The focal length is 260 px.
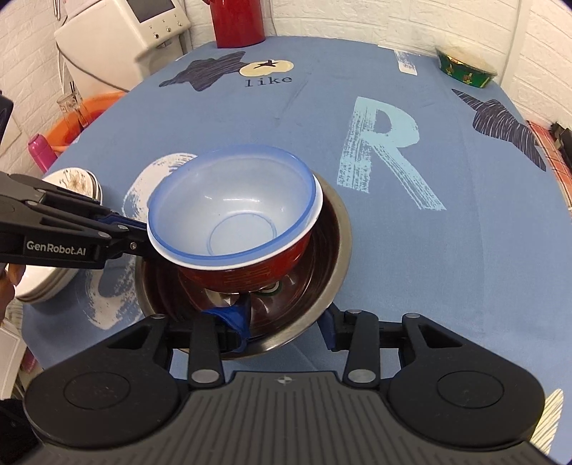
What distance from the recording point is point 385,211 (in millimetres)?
239

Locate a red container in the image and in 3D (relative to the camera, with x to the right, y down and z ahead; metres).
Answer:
(237,21), at (-0.126, -0.553, 0.525)

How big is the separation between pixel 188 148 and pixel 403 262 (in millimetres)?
283

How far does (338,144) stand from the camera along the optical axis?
0.30m

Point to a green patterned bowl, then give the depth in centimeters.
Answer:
(467,70), 39.7 centimeters

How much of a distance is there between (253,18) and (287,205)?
67.5 cm

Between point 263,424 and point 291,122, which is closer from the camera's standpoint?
point 263,424

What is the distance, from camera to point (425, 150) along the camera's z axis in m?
0.29

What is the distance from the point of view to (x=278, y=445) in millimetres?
37

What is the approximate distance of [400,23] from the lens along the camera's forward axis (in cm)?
48.6

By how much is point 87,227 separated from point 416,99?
0.47 metres

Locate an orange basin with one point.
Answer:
(89, 107)

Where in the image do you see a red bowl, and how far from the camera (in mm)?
(250, 275), 115 mm

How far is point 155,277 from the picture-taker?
15.0 cm

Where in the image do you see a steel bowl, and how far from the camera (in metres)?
[340,229], 0.139 metres

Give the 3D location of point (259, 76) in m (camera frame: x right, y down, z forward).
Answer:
(-0.050, -0.291, 0.432)

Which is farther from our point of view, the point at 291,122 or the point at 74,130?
the point at 74,130

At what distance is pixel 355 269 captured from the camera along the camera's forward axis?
20.9 centimetres

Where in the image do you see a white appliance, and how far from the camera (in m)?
(121, 39), 0.486 m

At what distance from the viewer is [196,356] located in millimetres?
65

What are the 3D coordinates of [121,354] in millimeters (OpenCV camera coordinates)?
(-45, 33, 57)

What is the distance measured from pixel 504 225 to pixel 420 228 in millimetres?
114

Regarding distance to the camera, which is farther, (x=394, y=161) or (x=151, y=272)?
(x=394, y=161)
